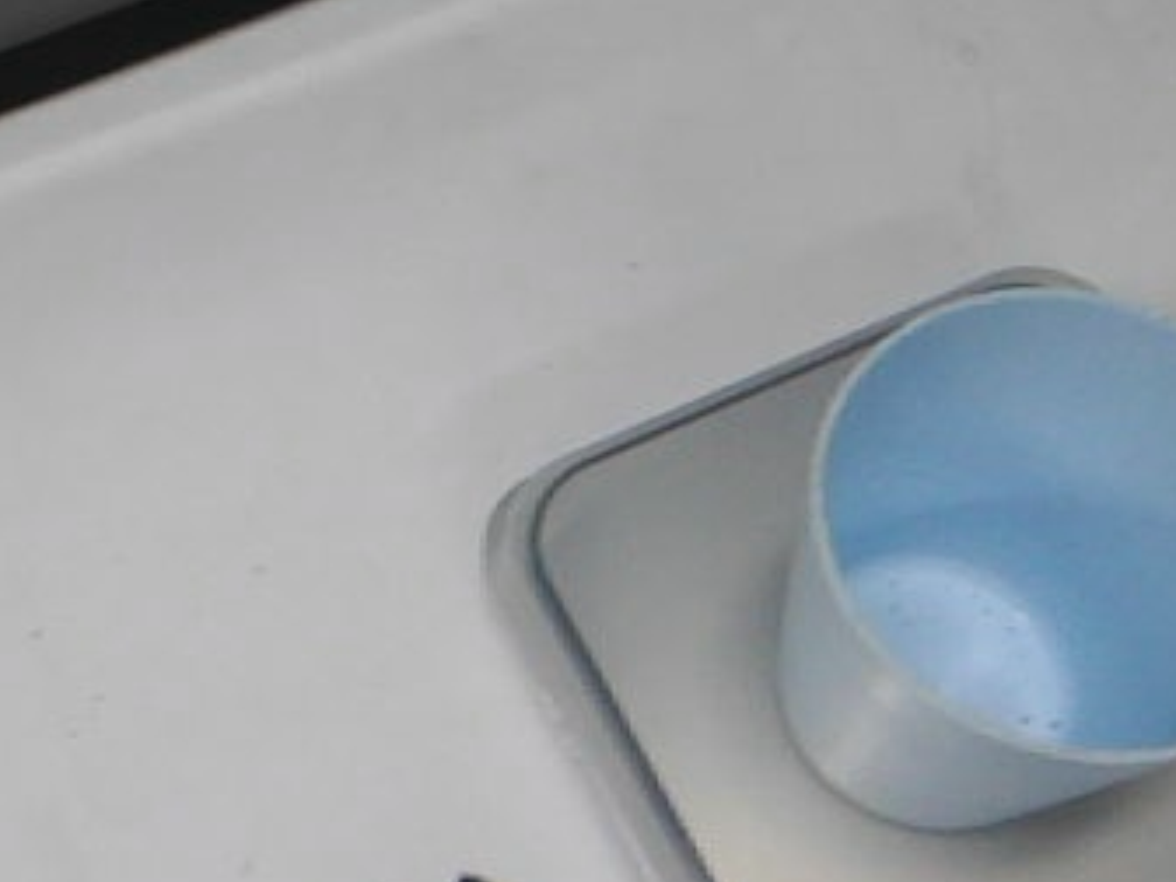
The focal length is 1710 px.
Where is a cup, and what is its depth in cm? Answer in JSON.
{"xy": [1062, 579], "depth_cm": 30.8}
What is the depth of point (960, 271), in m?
0.403
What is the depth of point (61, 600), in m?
0.374
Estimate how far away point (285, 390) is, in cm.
39.3
